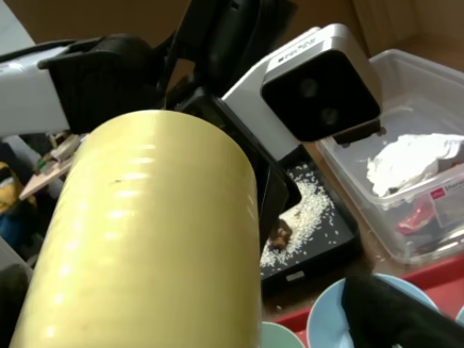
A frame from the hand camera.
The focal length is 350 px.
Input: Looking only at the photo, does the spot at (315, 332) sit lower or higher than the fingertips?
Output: lower
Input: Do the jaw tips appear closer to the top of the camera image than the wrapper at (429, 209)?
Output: no
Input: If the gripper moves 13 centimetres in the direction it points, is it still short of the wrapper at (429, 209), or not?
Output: yes
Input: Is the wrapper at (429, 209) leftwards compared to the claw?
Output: no
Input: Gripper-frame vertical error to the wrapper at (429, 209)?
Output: down 13.3 centimetres
